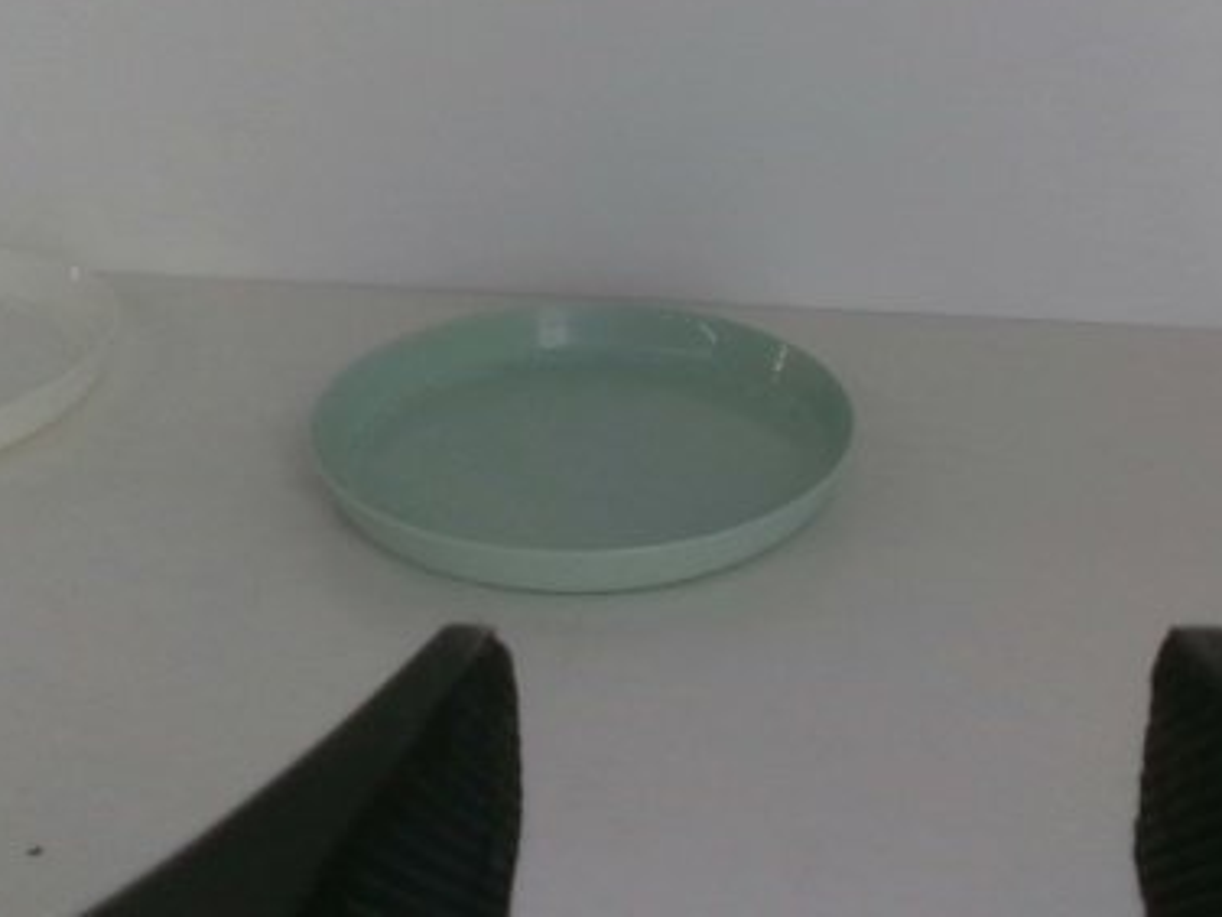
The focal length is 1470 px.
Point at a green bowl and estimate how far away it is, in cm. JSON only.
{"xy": [563, 447], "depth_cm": 52.9}
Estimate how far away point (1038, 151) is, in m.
0.618
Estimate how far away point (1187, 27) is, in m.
0.594
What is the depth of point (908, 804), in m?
0.361
